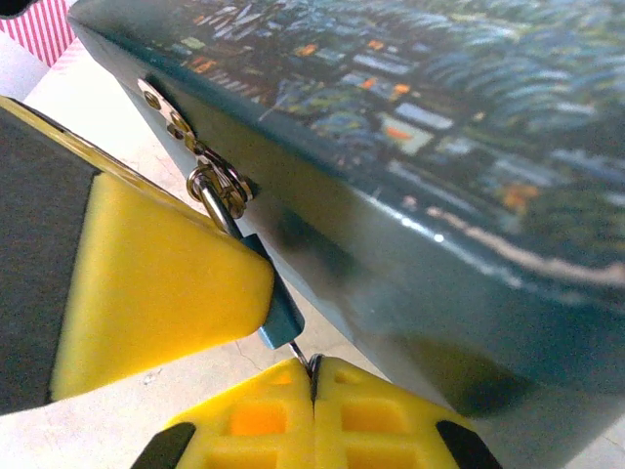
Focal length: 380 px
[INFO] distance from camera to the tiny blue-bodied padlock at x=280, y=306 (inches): 3
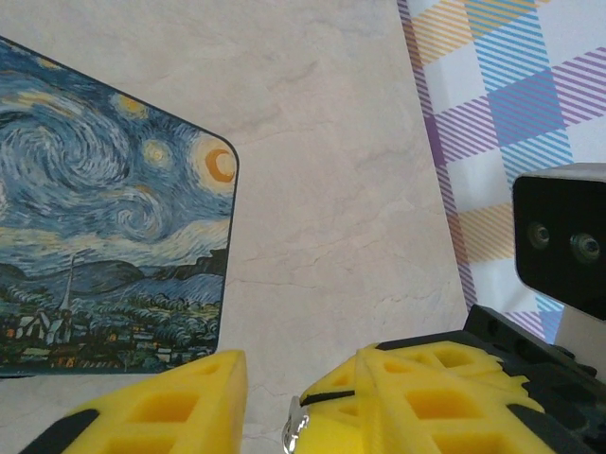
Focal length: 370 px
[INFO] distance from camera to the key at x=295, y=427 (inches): 4
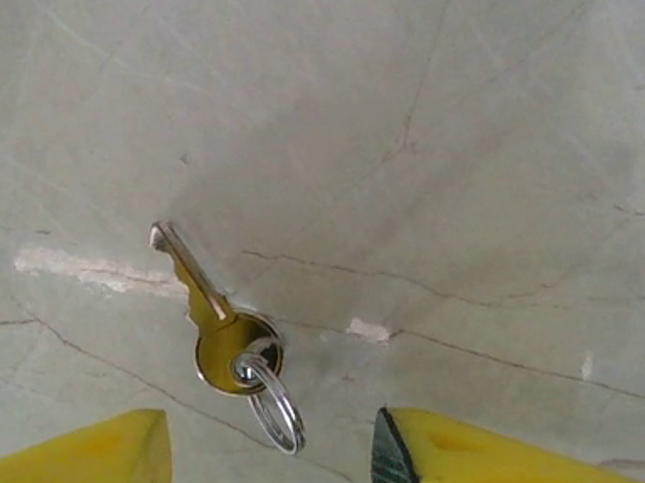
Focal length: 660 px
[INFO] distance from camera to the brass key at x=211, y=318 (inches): 4
